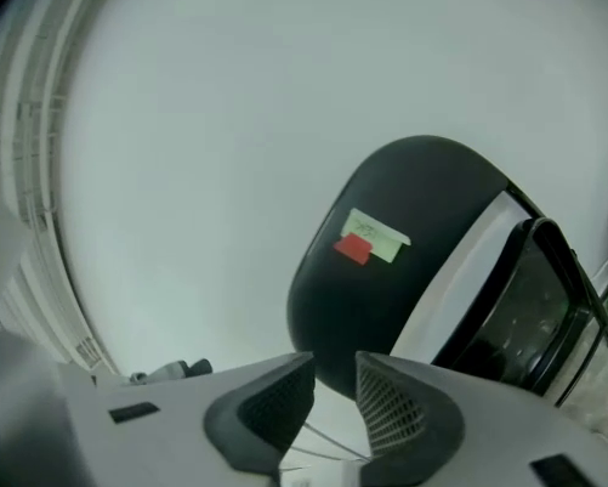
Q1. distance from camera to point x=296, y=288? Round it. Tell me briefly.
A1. About 28 cm from the camera.

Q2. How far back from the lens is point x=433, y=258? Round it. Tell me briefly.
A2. It's roughly 23 cm from the lens.

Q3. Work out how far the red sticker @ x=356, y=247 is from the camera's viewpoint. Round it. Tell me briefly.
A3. The camera is 25 cm from the red sticker @ x=356, y=247.

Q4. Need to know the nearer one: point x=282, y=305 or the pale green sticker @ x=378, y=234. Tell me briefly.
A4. The closer one is the pale green sticker @ x=378, y=234.

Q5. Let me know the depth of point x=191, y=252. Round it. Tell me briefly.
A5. It's 44 cm away.

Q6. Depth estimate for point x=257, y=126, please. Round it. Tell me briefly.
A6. It's roughly 31 cm from the lens.

